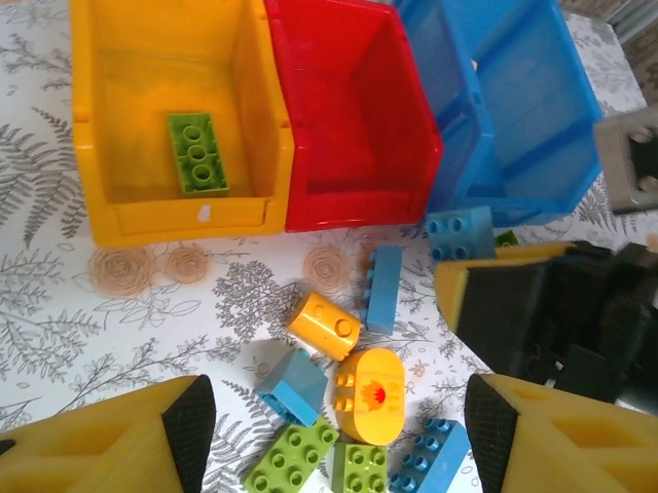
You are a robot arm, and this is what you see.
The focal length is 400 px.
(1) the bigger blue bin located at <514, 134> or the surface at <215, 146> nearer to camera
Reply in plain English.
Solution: Comparing the bigger blue bin located at <514, 134> and the surface at <215, 146>, the smaller distance from the camera belongs to the surface at <215, 146>.
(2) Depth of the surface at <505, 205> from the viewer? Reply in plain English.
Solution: The surface at <505, 205> is at a depth of 0.344 m.
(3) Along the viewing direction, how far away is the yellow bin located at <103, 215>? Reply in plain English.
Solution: By my estimate, the yellow bin located at <103, 215> is 0.230 m from the camera.
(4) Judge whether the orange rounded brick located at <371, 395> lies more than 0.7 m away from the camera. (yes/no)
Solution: no
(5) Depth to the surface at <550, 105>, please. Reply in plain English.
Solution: The camera sees the surface at <550, 105> at a depth of 0.382 m.
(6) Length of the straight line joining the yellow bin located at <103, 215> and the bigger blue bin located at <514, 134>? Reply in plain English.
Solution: Measured point to point, the yellow bin located at <103, 215> and the bigger blue bin located at <514, 134> are 0.390 m apart.
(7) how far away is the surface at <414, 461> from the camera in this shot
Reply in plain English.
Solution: The range from the camera to the surface at <414, 461> is 0.279 m.
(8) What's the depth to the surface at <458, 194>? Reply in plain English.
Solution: The camera sees the surface at <458, 194> at a depth of 0.309 m.
